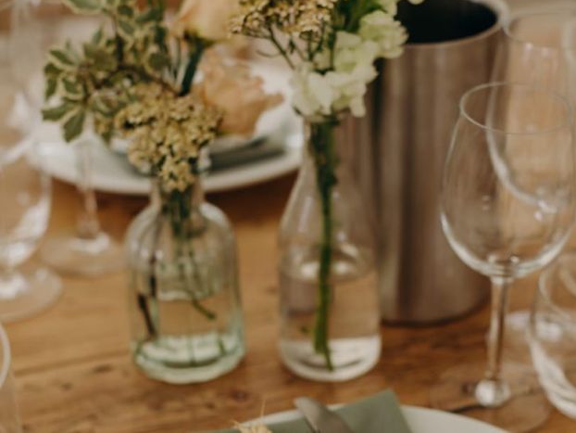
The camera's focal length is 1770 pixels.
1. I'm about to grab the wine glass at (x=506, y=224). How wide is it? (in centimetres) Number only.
7
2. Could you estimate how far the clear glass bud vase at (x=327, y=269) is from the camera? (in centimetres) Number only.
107
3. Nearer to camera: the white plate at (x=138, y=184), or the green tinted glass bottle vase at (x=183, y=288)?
green tinted glass bottle vase
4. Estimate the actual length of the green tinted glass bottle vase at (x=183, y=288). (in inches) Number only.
5
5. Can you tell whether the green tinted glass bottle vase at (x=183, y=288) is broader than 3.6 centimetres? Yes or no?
yes
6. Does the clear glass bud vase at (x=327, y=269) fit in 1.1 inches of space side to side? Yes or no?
no
